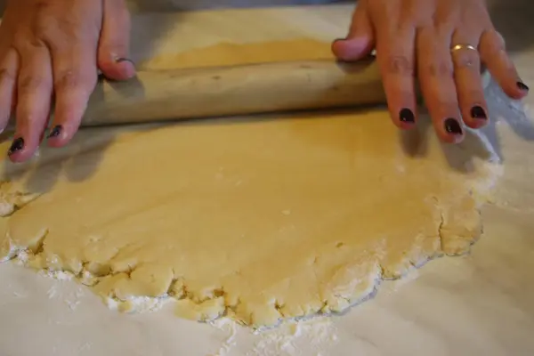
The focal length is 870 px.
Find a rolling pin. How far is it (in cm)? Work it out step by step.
Location: (238, 92)
Endpoints: (89, 102), (488, 74)
Size in the image = √((488 − 89)² + (102 − 74)²) = 400 px
True size ≈ 27.0 cm
Distance = focal length × true size / size in the image = 870 × 27.0 / 400 = 58.7 cm
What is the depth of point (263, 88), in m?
0.588
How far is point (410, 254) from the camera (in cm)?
52.4
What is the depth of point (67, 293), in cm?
51.5
